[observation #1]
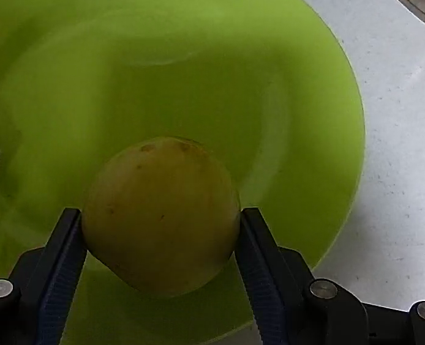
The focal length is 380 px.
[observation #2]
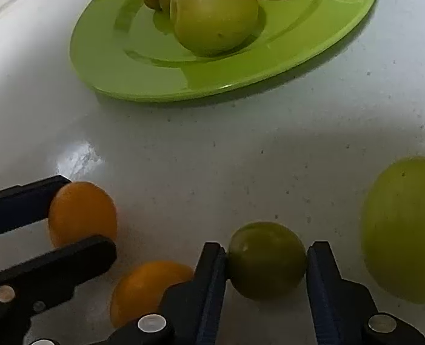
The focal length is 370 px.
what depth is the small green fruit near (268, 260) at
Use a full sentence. Seen from the camera, the small green fruit near (268, 260) lies at a depth of 0.115 m.
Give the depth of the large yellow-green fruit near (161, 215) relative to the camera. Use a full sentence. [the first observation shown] The large yellow-green fruit near (161, 215) has a depth from the camera of 0.100 m.
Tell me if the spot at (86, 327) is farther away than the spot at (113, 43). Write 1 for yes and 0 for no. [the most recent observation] 0
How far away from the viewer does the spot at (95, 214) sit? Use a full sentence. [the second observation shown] The camera sees the spot at (95, 214) at a depth of 0.143 m.
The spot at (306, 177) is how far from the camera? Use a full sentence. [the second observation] Along the camera's viewing axis, the spot at (306, 177) is 0.155 m out.
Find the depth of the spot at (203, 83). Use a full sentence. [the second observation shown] The depth of the spot at (203, 83) is 0.179 m.
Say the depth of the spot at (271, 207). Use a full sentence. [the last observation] The z-distance from the camera to the spot at (271, 207) is 0.153 m.
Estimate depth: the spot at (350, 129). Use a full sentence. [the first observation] Measured from the camera, the spot at (350, 129) is 0.154 m away.
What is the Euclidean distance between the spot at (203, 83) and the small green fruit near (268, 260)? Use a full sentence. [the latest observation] Measured in 3D, the distance from the spot at (203, 83) to the small green fruit near (268, 260) is 0.098 m.
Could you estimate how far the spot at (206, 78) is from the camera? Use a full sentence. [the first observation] The camera sees the spot at (206, 78) at a depth of 0.179 m.
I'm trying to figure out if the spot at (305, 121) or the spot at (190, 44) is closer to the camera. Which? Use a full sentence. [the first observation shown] Of the spot at (305, 121) and the spot at (190, 44), the one in front from the camera's view is the spot at (305, 121).
